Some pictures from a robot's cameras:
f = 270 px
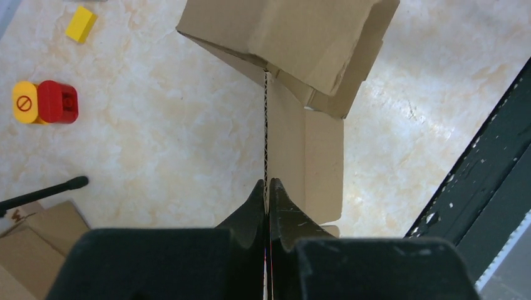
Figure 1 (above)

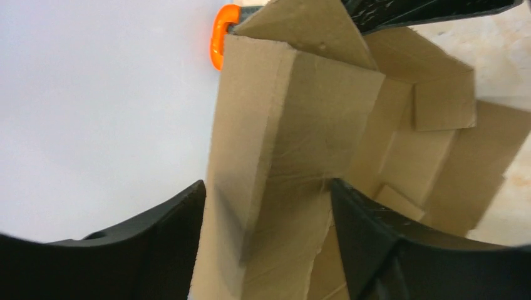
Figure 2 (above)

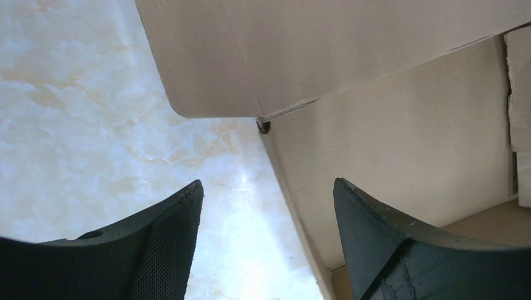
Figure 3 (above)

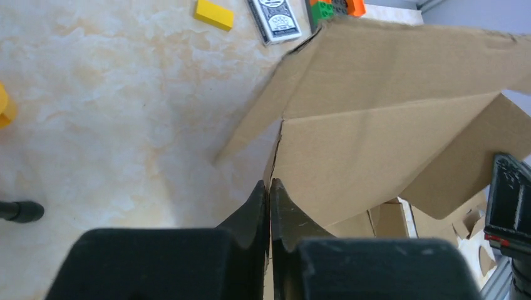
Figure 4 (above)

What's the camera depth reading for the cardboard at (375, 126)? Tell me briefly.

The cardboard at (375, 126) sits about 195 mm away.

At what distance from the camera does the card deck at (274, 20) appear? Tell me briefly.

Its depth is about 402 mm.

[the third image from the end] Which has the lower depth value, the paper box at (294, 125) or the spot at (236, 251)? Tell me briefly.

The paper box at (294, 125) is closest.

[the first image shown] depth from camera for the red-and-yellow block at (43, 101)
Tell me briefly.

It's 395 mm away.

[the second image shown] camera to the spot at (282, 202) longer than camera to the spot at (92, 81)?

no

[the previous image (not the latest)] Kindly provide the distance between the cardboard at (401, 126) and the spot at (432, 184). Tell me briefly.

approx 75 mm

